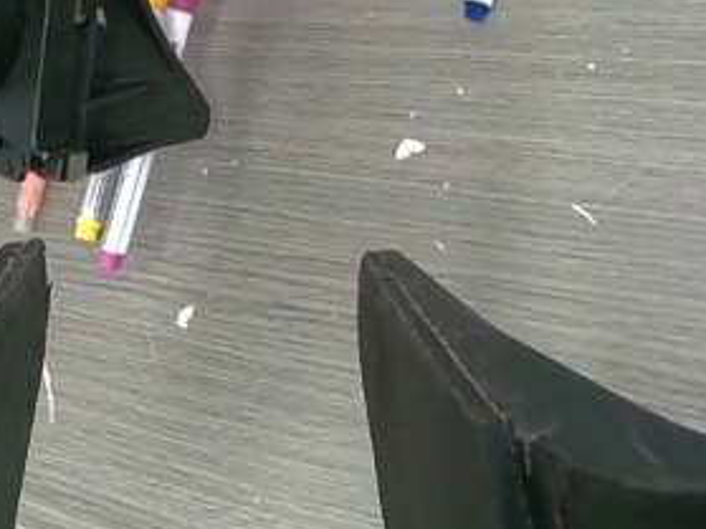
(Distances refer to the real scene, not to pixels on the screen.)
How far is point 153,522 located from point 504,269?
15.9 centimetres

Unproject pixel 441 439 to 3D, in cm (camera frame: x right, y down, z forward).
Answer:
(0.8, 1.6, 10.0)

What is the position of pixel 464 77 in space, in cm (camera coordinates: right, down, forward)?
(3.9, -6.7, 35.8)

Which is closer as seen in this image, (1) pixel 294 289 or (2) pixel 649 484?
(2) pixel 649 484

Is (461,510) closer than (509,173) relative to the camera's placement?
Yes

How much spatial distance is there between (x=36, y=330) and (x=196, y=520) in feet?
0.80

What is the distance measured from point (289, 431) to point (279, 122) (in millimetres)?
115

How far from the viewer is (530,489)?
74 millimetres

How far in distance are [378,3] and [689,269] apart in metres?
0.14

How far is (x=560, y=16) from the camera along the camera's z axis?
1.148 feet

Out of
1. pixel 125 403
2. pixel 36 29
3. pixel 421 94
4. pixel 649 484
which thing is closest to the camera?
pixel 649 484

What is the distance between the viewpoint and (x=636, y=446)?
0.263ft

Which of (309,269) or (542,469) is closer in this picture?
(542,469)

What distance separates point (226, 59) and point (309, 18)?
38 millimetres

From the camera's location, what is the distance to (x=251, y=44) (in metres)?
0.39

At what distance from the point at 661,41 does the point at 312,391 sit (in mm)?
167

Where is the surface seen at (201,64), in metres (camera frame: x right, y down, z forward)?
(-0.062, -0.081, 0.397)

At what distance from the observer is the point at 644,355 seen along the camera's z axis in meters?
0.33

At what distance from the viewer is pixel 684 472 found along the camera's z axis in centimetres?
7.3

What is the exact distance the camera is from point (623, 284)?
13.05 inches

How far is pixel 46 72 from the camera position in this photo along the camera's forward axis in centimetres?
26.3

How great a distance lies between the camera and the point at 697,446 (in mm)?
82

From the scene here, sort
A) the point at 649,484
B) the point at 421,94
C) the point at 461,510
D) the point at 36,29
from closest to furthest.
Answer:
the point at 649,484
the point at 461,510
the point at 36,29
the point at 421,94
